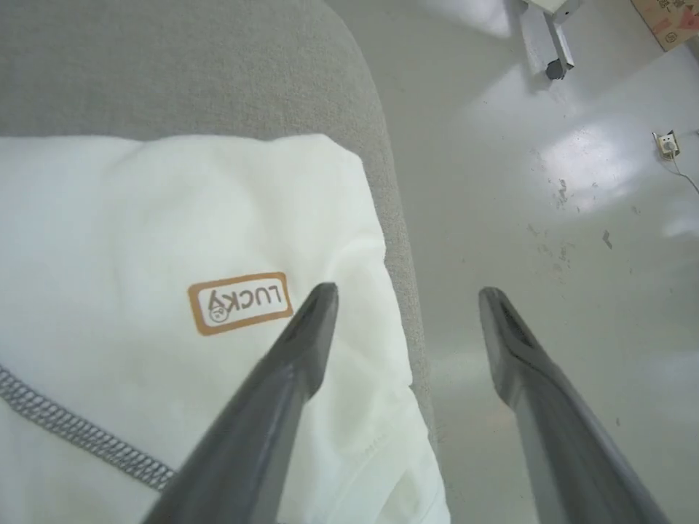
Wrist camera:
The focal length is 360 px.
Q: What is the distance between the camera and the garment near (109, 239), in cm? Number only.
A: 16.5
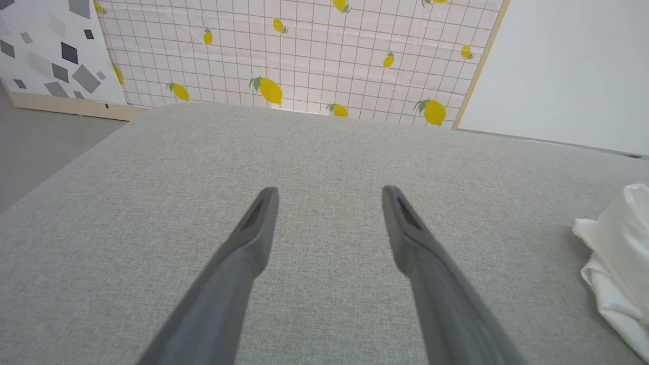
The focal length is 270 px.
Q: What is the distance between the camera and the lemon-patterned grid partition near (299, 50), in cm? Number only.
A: 84.7
